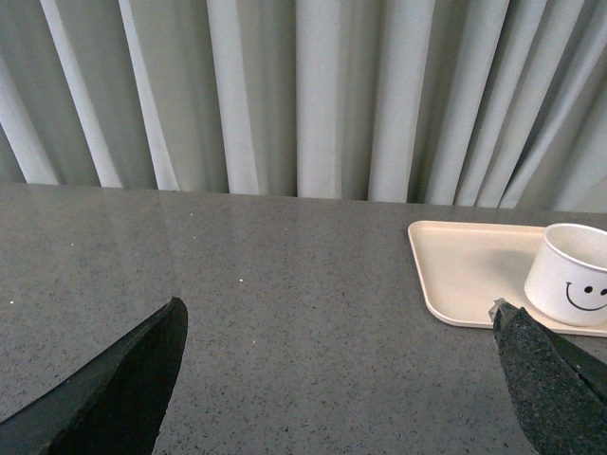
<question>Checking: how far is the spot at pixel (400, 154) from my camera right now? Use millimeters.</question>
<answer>640 millimeters.</answer>
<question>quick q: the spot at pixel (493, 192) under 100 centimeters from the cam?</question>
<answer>Yes.</answer>
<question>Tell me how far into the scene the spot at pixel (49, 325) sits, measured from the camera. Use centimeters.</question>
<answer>41.8 centimeters.</answer>
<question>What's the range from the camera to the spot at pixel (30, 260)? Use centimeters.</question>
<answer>53.0 centimeters.</answer>
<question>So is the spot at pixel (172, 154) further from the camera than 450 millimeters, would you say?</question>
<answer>Yes.</answer>
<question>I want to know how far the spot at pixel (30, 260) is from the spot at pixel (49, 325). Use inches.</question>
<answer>6.5 inches.</answer>
